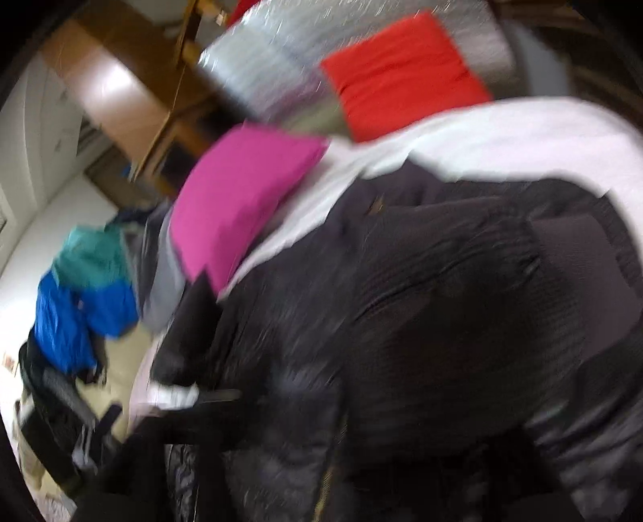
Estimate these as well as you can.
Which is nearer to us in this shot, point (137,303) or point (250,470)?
Point (250,470)
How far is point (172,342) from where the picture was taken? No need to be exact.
~28 cm
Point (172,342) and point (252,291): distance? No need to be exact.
~15 cm
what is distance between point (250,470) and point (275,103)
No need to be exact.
~104 cm
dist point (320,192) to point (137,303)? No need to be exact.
~64 cm
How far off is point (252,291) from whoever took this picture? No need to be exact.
~38 cm
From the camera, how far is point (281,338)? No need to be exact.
~28 cm
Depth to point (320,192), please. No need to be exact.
~47 cm
